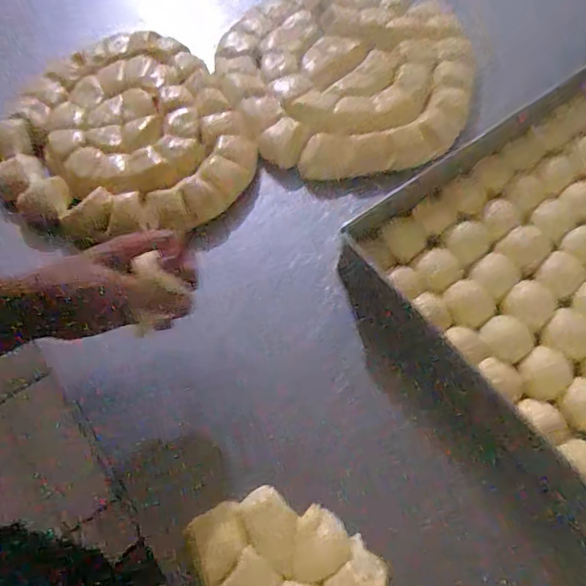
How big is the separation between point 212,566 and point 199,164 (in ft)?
1.272

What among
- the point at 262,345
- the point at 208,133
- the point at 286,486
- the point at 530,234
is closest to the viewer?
the point at 286,486

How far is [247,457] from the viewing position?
41.3 centimetres

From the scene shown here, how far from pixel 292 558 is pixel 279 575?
1.5 centimetres

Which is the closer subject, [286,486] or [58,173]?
[286,486]

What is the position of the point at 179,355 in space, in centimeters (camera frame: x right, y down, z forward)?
(-10.1, 5.6, 43.3)

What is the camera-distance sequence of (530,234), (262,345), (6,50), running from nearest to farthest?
(262,345) → (530,234) → (6,50)

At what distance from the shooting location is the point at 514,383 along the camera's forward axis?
418mm

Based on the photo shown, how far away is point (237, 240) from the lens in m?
0.505

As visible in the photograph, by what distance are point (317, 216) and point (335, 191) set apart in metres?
0.039

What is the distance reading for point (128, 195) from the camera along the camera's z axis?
502 mm

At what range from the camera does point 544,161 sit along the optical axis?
21.01 inches

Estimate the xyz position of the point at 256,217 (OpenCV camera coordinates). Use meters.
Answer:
(-0.038, -0.077, 0.520)

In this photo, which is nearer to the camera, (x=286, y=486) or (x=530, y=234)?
(x=286, y=486)

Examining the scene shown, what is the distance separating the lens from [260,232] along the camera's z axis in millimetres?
512

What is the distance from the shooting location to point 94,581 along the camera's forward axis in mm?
336

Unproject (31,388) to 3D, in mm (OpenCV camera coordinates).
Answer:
(-208, 76, 380)

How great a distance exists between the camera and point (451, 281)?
465mm

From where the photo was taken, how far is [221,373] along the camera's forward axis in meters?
0.435

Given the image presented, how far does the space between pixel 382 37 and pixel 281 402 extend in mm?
464

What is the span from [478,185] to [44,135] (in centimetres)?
46.8

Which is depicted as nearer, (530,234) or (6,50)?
(530,234)

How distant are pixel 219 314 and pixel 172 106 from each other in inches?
10.55
